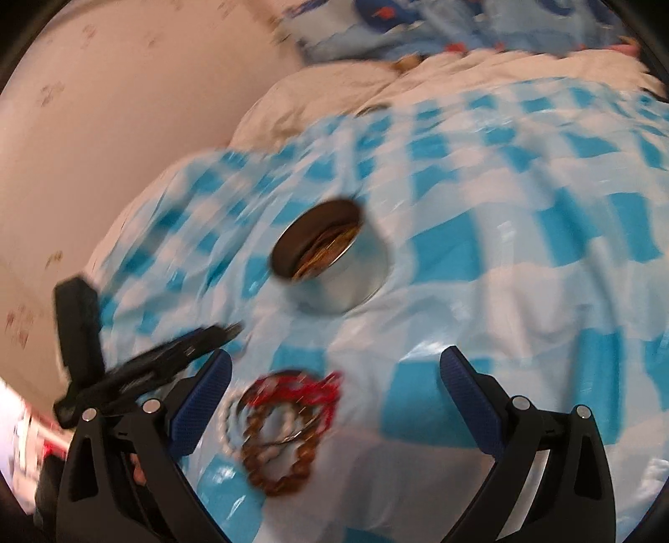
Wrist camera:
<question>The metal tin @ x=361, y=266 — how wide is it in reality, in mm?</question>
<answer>That'd be about 82 mm.</answer>
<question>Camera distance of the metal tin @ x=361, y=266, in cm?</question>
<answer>Approximately 18.8 cm.</answer>
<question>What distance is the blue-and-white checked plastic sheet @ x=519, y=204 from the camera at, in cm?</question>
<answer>It's 15.0 cm away.</answer>
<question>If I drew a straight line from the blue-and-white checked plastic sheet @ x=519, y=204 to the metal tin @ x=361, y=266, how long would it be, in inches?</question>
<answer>Around 5.2 in, point to point.</answer>
